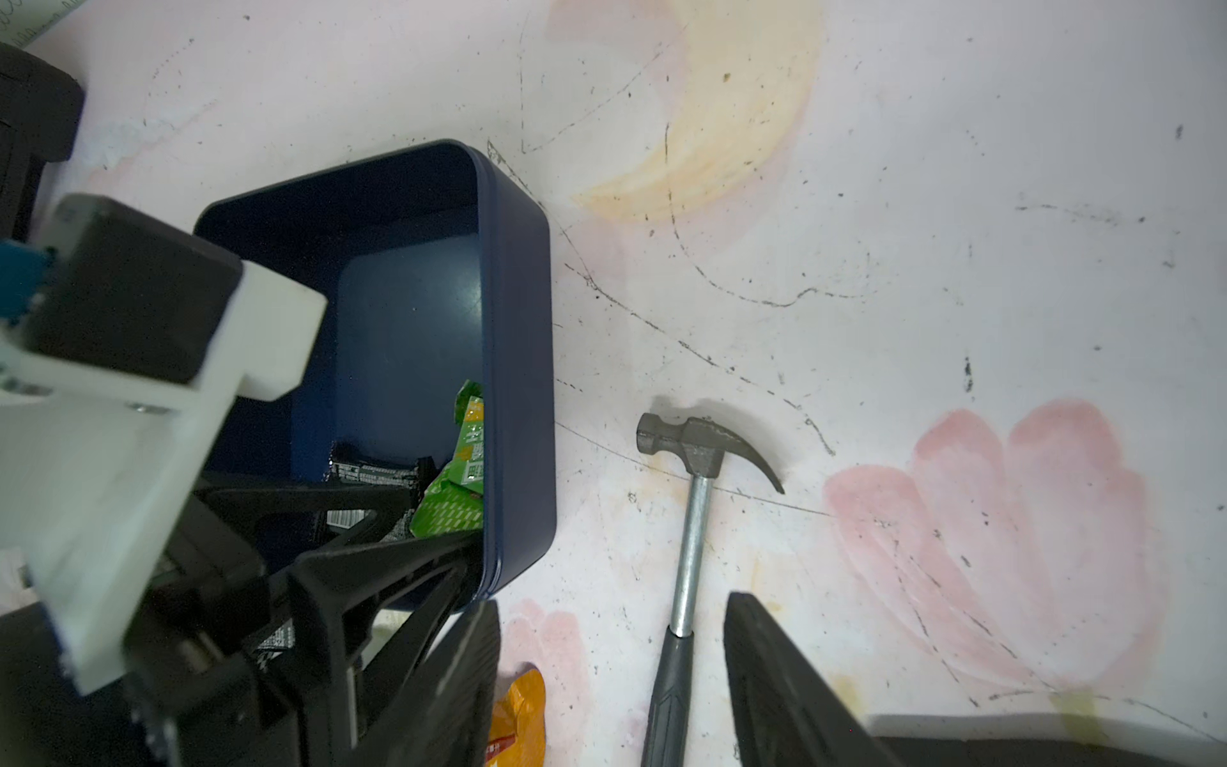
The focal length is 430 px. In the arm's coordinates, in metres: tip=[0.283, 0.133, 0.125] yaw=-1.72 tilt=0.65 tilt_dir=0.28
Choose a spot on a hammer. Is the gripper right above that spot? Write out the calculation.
Hammer: pixel (691, 518)
Spot straight below the gripper: (679, 526)
Offset right in the picture ≈ 0.005 m
Offset up in the picture ≈ 0.004 m
Picture right, in the arm's axes = (cos(yaw), sin(yaw)) = (cos(-1.72), sin(-1.72)) = (-0.149, -0.989)
Picture up, in the arm's axes = (-sin(yaw), cos(yaw)) = (0.989, -0.149)
Move = offset right · picture right + offset up · picture up = 0.005 · (-0.149, -0.989) + 0.004 · (0.989, -0.149) = (0.003, -0.006) m
New position = tip + move = (0.283, 0.133) + (0.003, -0.006) = (0.286, 0.127) m
Length of the move = √(0.003² + (-0.006)²) = 0.007 m
Lined up (within 0.02 m)? 0.007 < 0.02, so yes
